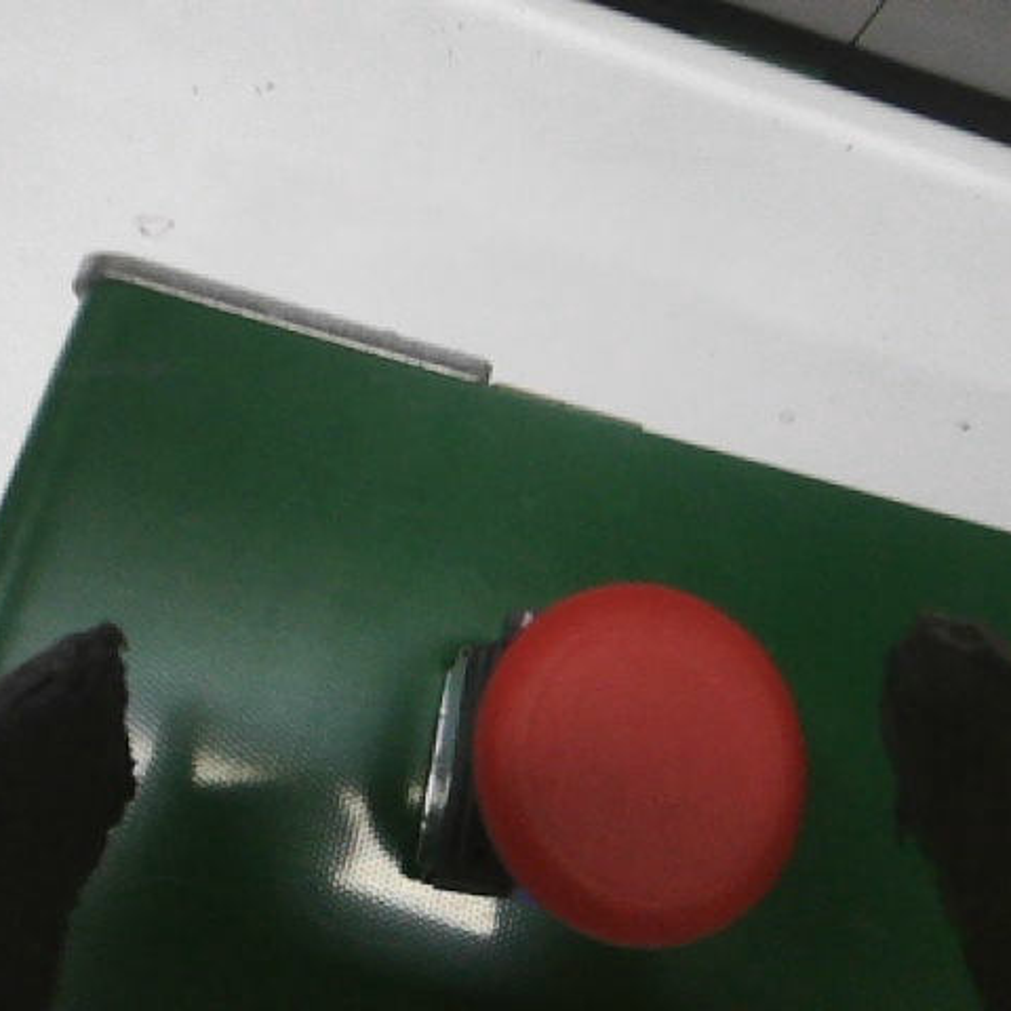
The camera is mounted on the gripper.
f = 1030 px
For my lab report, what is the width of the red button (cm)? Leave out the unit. 3.7
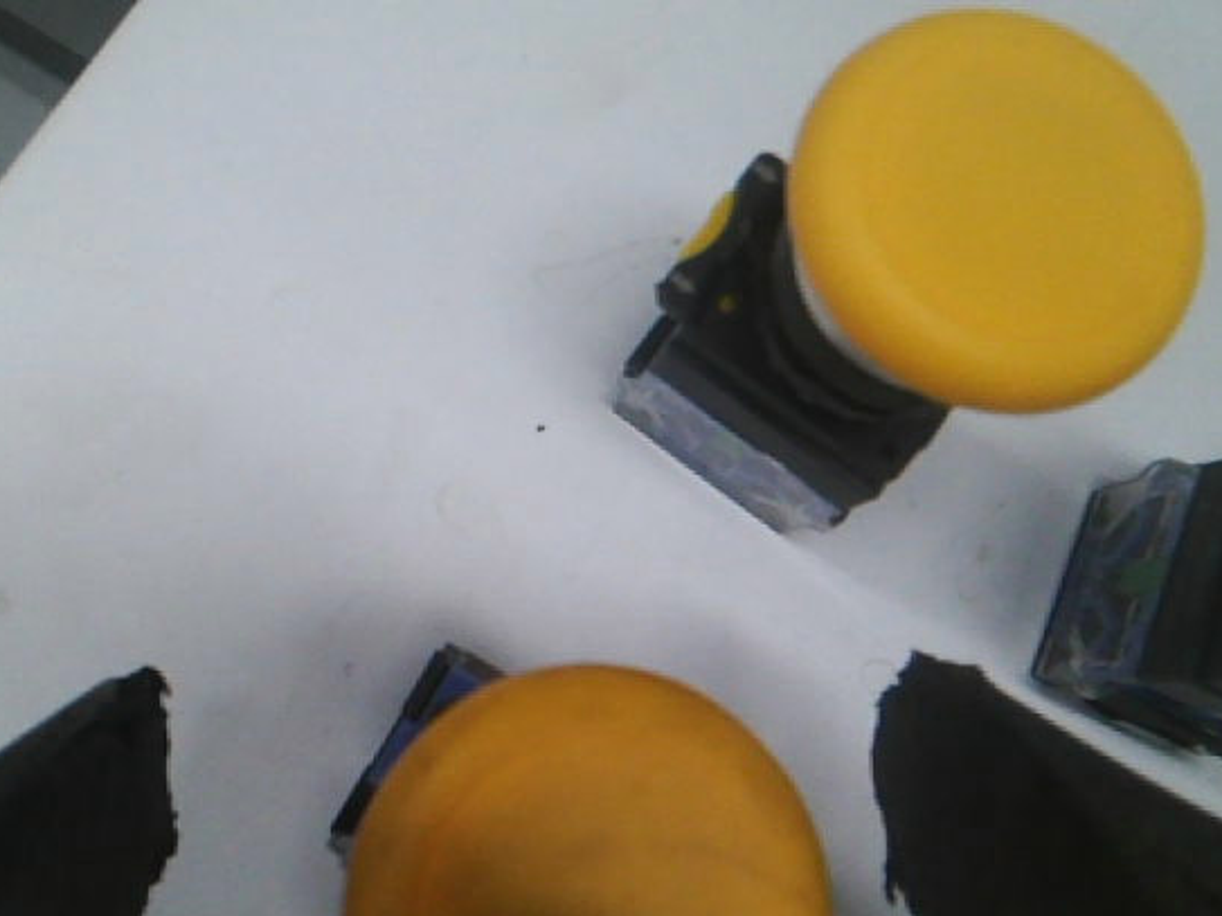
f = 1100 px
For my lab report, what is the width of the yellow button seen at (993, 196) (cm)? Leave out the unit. 3.8
